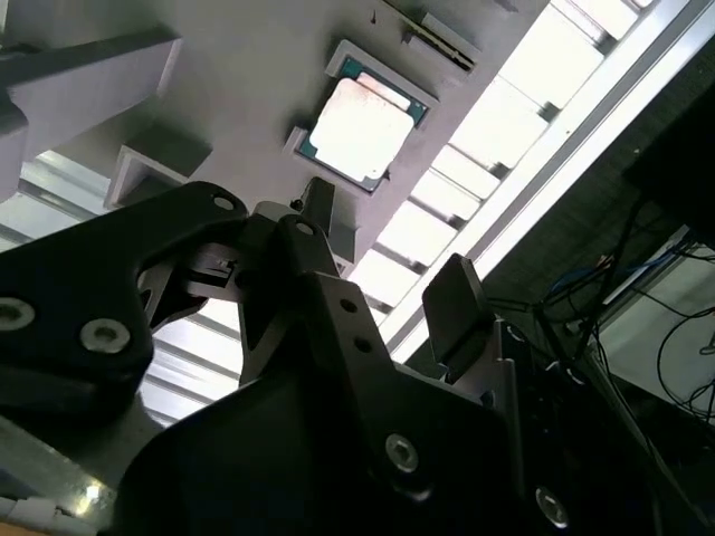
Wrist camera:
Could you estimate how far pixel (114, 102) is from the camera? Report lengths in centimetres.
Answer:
17.9 cm
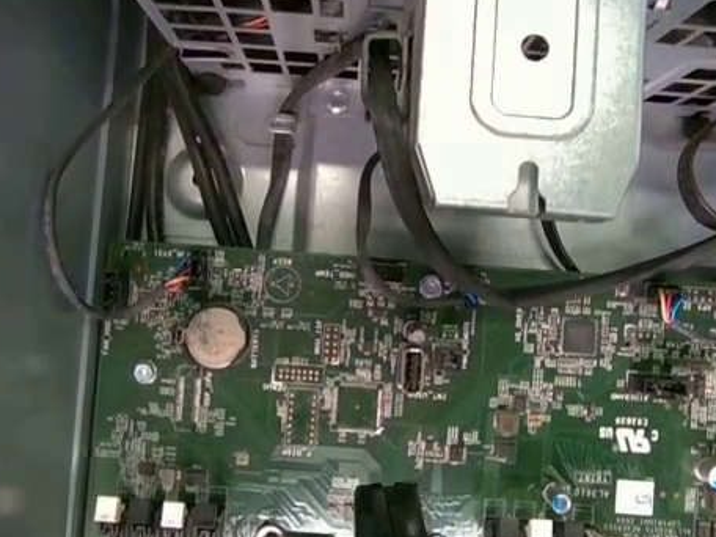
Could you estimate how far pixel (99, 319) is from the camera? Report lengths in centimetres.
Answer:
21.1 cm
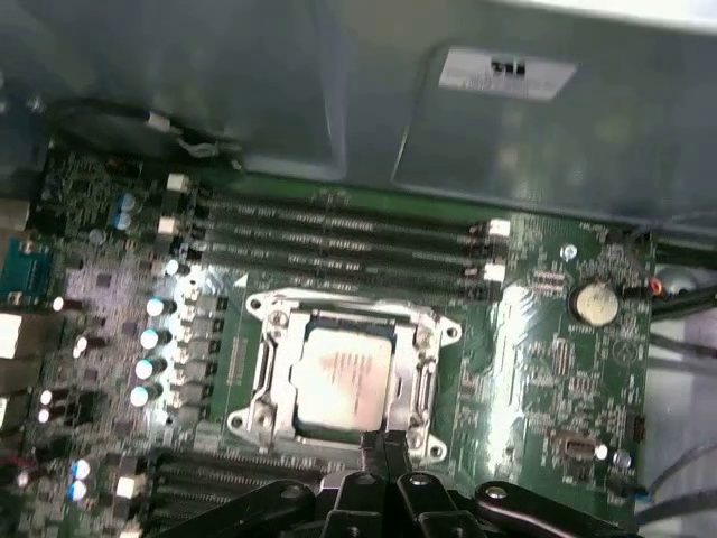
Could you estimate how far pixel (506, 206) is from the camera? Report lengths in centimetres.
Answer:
21.7 cm
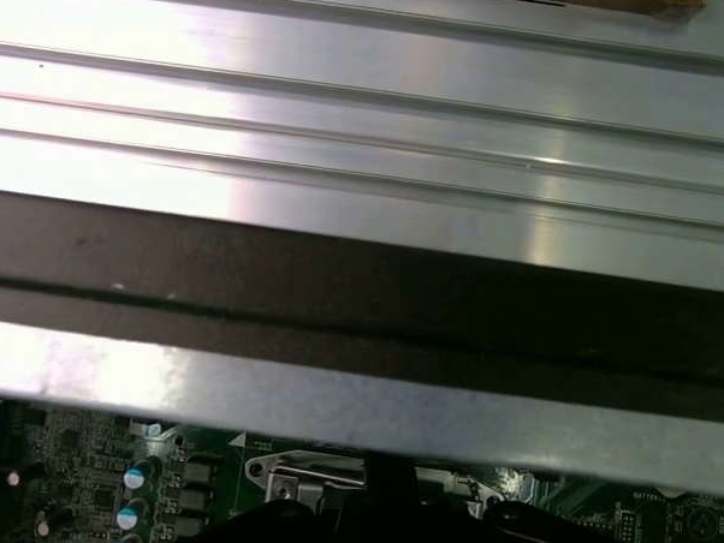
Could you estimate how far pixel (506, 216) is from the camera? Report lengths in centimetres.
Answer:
22.5 cm
